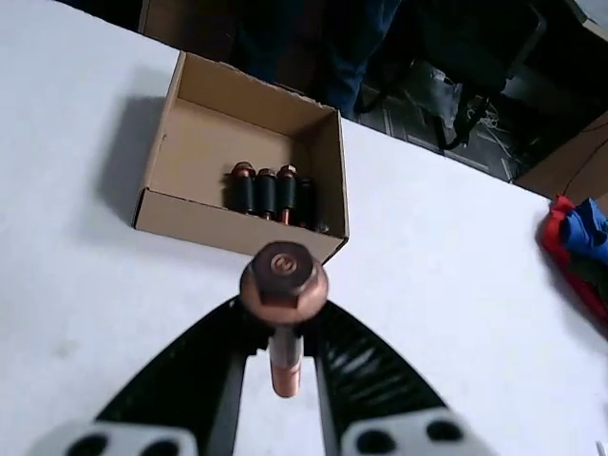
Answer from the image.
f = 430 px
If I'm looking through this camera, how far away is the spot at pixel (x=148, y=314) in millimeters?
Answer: ~285 mm
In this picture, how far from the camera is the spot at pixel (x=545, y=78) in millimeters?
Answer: ~2489 mm
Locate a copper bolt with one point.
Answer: (x=283, y=280)
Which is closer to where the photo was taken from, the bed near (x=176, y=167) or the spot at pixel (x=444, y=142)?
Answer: Bed not visible
